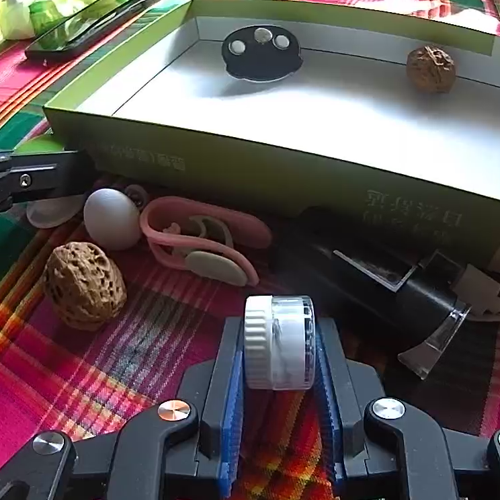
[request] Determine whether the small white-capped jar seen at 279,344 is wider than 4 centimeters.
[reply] Nope.
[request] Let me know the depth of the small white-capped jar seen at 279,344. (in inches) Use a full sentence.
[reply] The distance between the lens and the small white-capped jar seen at 279,344 is 4 inches.
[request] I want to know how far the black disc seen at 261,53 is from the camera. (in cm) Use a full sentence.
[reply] Measured from the camera, the black disc seen at 261,53 is 22 centimeters away.
